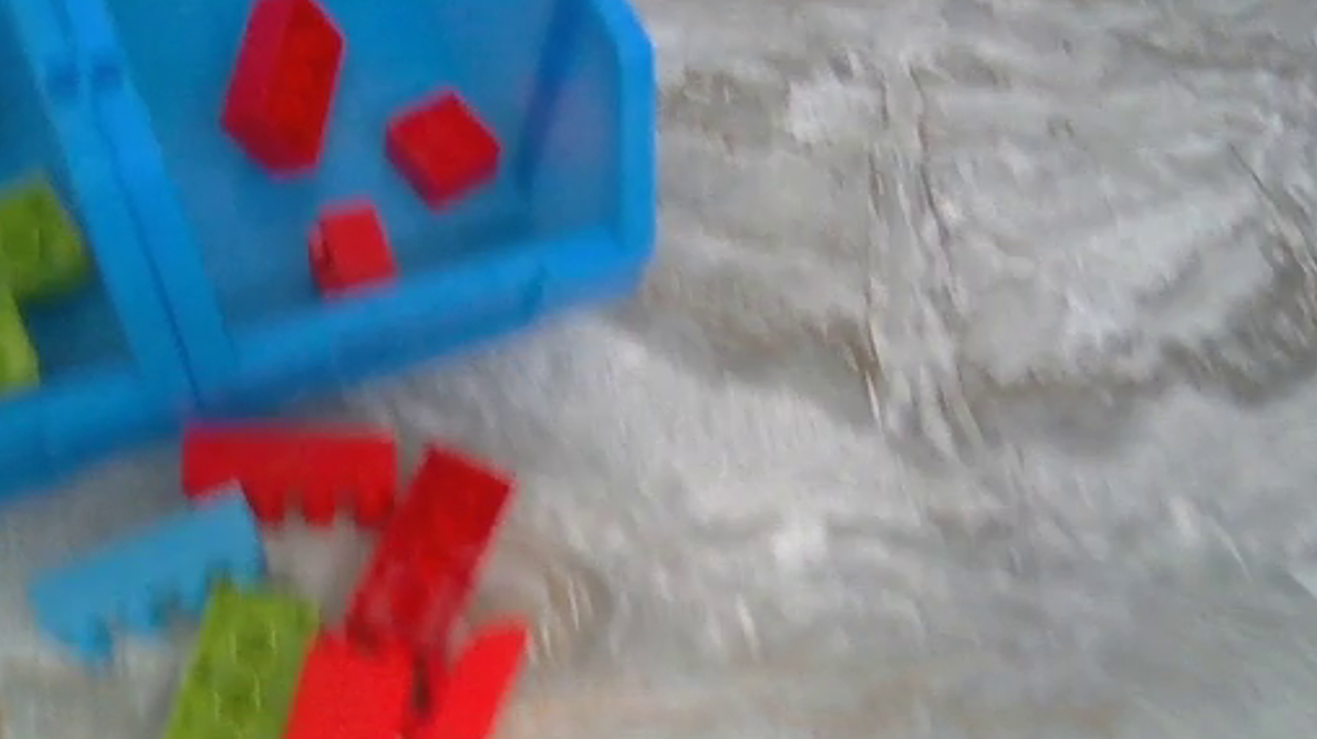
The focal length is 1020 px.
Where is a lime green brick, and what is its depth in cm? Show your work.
Pixel: (257, 631)
Endpoints: (182, 680), (286, 712)
Span in the image = sqrt((286 - 182)^2 + (712 - 680)^2) = 109 px
Real span: about 3.1 cm
Distance = focal length * real span / span in the image = 1020 * 3.1 / 109 = 29.0 cm
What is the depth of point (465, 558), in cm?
32.2
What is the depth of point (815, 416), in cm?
39.4
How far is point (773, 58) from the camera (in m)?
0.461
